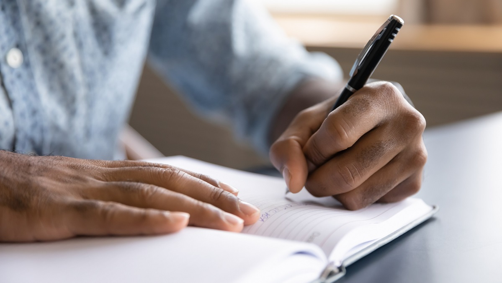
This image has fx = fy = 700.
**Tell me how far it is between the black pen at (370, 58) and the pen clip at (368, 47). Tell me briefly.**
roughly 0.8 cm

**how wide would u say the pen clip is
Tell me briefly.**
It's about 0.4 cm across.

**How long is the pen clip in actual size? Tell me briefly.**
I'd guess 4.9 cm.

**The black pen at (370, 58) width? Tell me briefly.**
I'd estimate 1.3 cm.

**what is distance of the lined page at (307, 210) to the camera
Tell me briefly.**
It's about 44.5 cm away.

